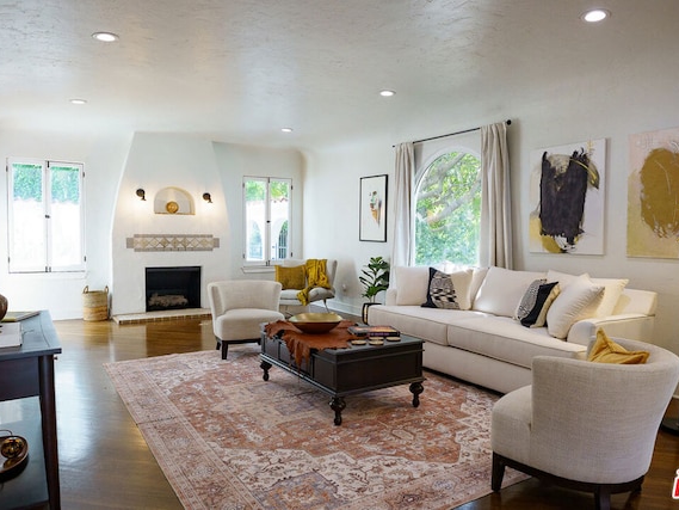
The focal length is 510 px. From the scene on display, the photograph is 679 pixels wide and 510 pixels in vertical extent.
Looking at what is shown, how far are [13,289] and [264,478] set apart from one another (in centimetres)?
603

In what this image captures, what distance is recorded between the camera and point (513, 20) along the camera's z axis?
10.6 ft

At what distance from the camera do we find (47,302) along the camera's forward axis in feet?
23.8

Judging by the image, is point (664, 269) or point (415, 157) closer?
point (664, 269)

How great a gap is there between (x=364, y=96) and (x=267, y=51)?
4.92 ft

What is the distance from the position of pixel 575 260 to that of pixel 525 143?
1.33m

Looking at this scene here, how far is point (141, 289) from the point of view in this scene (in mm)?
7533

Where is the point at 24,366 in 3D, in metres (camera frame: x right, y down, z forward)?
(-1.28, 0.45, 2.09)

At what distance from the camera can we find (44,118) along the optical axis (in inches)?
253

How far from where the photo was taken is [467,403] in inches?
152

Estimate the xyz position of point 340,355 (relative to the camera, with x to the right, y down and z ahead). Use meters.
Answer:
(0.01, 0.67, 3.39)

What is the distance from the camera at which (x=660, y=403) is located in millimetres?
2223

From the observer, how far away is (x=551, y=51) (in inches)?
149

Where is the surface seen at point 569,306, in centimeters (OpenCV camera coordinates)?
(172, 38, 378)

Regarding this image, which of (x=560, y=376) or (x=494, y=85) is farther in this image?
(x=494, y=85)

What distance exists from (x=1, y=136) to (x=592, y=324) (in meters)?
7.43

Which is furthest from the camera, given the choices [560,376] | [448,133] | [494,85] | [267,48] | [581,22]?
[448,133]

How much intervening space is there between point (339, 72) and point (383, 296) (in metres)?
3.76

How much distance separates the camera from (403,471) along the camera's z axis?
9.00 ft

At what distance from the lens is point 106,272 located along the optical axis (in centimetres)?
767

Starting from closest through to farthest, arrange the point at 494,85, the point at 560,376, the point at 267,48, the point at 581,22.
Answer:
the point at 560,376 < the point at 581,22 < the point at 267,48 < the point at 494,85

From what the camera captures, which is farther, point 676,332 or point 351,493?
point 676,332

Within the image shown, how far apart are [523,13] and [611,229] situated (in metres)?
2.26
